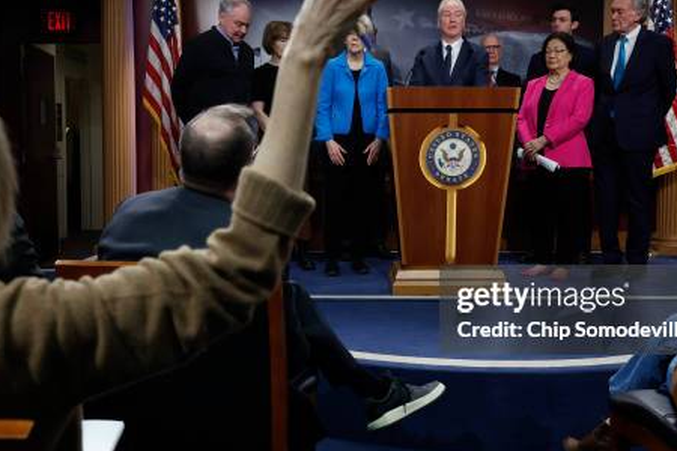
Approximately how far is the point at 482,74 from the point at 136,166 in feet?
9.65

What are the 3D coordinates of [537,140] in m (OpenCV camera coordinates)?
(0.99, -0.42, 4.30)

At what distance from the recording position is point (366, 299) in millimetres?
3979

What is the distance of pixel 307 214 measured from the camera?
0.71 meters

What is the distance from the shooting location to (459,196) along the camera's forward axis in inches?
153

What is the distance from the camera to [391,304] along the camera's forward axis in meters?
3.89

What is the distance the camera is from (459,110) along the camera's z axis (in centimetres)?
382

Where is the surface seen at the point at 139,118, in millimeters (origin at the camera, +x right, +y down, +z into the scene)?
(-1434, -775, 6282)

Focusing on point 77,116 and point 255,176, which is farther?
point 77,116

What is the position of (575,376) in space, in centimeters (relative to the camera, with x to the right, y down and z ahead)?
(76, 49, 279)

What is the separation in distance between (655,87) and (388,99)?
1363 mm

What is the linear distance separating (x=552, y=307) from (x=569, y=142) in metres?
0.91

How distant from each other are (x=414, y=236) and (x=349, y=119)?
0.96 m

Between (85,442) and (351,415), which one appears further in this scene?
(351,415)

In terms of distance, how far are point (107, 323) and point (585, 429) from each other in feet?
7.92

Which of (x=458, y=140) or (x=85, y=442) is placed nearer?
(x=85, y=442)

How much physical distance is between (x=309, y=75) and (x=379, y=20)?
5.59 metres

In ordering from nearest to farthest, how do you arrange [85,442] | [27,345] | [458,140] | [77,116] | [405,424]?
[27,345] < [85,442] < [405,424] < [458,140] < [77,116]

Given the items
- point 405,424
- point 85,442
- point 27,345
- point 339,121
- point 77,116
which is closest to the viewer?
point 27,345

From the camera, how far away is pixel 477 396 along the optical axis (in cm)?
281

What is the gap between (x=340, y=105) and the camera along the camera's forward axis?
463 cm

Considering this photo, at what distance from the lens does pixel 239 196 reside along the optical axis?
698 millimetres

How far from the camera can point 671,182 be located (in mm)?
5949
